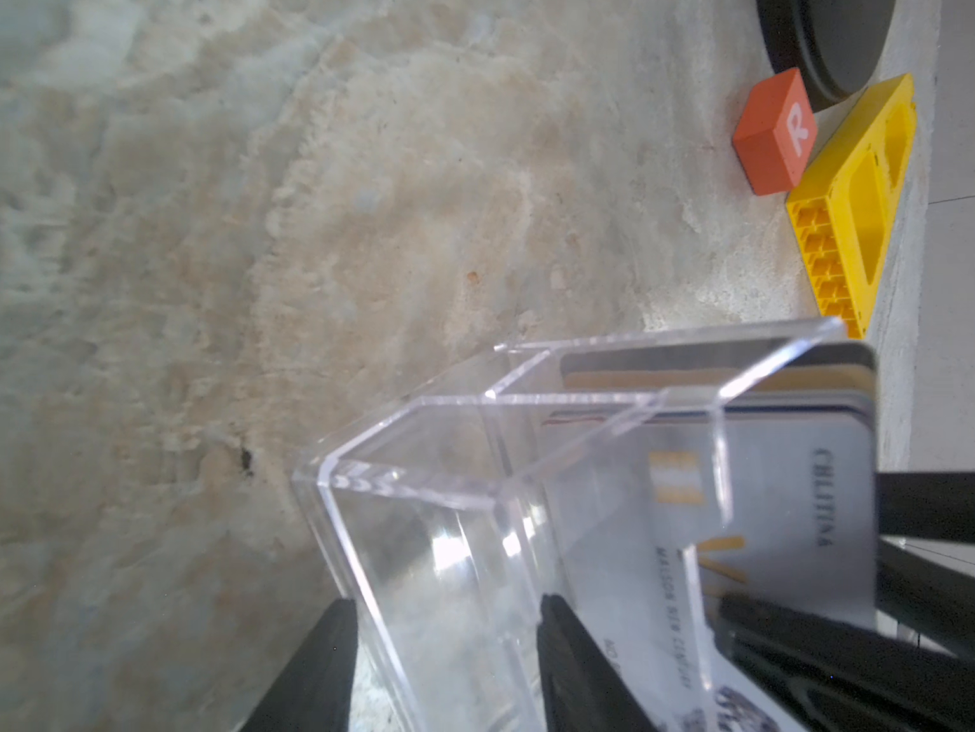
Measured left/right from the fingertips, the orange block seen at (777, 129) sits 15.4 cm right.
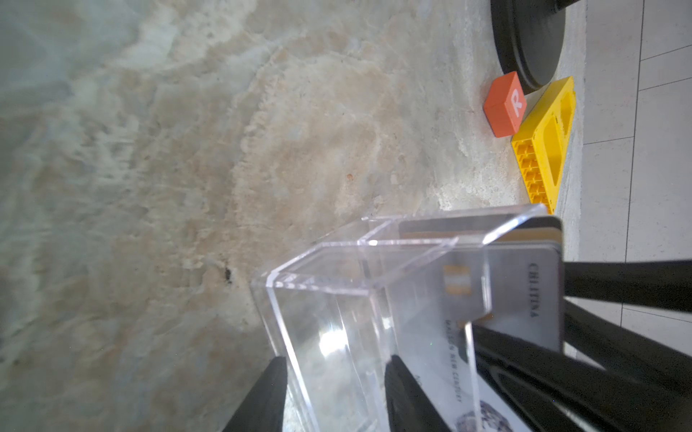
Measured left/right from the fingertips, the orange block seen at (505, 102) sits 13.0 cm right.
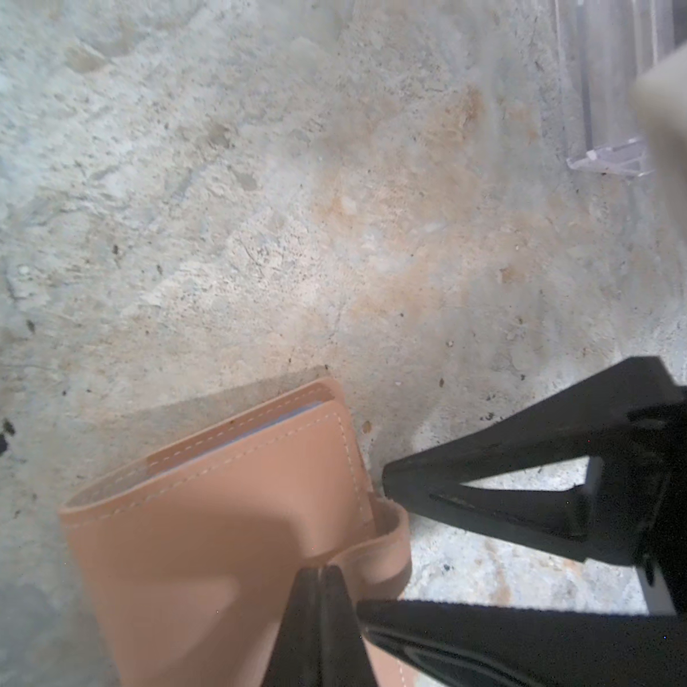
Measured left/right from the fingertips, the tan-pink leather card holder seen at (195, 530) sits 2.9 cm left.
